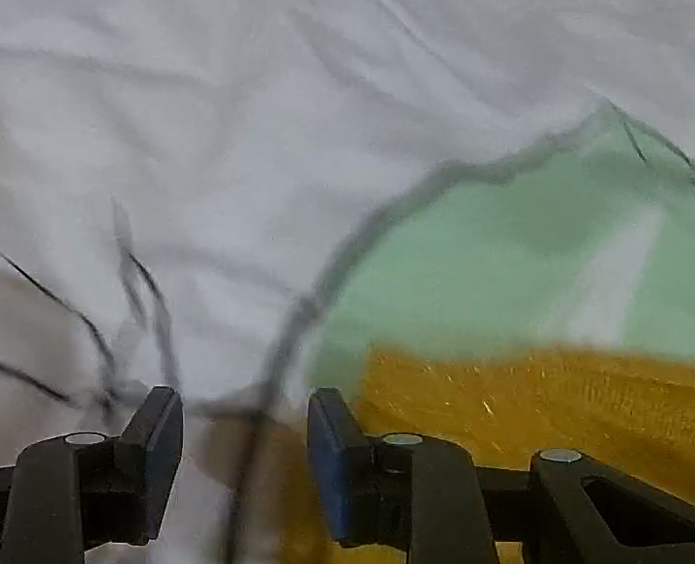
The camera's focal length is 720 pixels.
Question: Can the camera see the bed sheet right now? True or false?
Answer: true

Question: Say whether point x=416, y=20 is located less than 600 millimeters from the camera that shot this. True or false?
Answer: true

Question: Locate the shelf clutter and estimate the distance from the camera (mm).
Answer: not in this picture

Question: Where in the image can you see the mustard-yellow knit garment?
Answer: x=644, y=420

